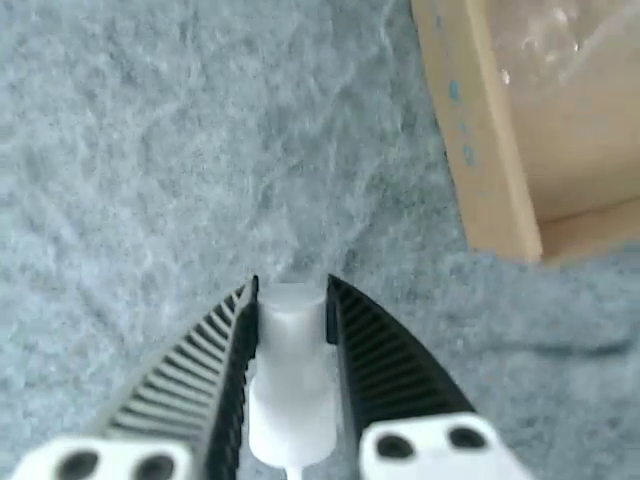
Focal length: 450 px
viewer distance to the surface at (494, 454) - 2.9 inches
the surface at (494, 454) ↔ the surface at (212, 298) distance - 5.2 inches
the surface at (559, 52) ↔ the surface at (635, 284) distance - 3.8 inches
